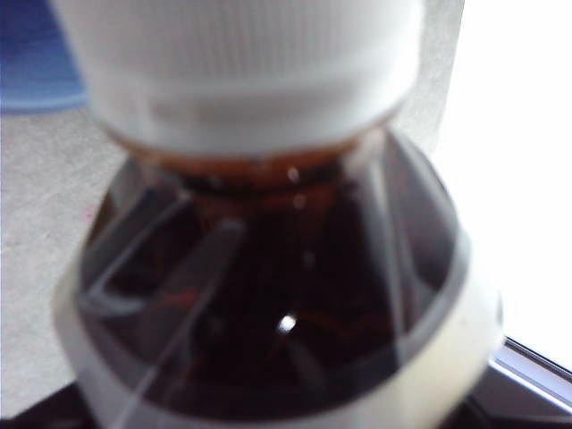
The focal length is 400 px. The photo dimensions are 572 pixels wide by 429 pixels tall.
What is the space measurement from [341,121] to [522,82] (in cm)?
45.0

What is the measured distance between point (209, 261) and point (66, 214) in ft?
0.317

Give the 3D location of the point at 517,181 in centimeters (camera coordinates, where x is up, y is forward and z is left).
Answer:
(5.2, 67.4, -37.4)

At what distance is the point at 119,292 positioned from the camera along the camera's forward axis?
17.1 cm

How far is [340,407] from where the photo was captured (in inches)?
3.05

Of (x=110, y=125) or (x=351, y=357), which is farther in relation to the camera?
(x=110, y=125)

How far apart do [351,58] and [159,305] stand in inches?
6.48

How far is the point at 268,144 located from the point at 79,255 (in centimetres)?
9.9

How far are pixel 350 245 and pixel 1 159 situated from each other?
16.9cm

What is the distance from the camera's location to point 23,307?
0.225m

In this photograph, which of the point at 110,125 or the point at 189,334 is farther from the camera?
the point at 110,125

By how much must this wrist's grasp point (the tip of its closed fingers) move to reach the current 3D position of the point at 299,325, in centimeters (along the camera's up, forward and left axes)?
(-1.1, 2.2, -0.1)

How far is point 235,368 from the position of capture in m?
0.105

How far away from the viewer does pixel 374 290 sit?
196 millimetres

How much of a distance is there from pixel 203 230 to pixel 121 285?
4.3 cm

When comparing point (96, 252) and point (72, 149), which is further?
point (72, 149)

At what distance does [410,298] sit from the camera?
0.202m

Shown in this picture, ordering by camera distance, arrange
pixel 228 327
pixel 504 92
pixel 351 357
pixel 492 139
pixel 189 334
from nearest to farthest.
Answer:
pixel 189 334
pixel 351 357
pixel 228 327
pixel 504 92
pixel 492 139

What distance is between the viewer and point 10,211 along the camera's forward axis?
19.5 cm

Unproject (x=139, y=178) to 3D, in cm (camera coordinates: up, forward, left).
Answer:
(1.6, 18.7, 7.1)

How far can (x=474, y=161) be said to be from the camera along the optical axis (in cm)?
71.7

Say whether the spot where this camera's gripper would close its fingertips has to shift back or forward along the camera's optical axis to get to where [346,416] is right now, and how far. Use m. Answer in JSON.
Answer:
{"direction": "back", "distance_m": 0.048}

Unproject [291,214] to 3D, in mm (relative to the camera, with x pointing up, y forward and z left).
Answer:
(0, 210, 1)

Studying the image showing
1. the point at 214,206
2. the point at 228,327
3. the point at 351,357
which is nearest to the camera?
the point at 351,357

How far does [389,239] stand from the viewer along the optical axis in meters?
0.228

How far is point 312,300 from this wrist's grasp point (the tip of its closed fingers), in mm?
57

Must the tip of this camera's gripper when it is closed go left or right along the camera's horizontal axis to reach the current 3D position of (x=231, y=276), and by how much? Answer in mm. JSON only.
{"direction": "left", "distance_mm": 29}
